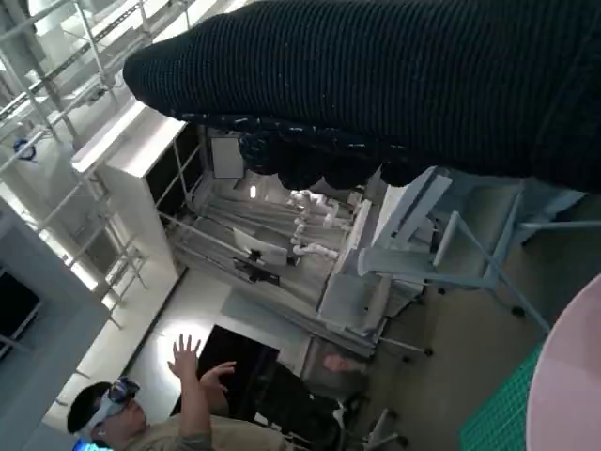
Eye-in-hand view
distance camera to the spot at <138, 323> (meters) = 4.2
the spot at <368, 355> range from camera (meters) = 4.1
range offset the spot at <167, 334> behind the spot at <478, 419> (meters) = 3.8
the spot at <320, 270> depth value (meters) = 4.6
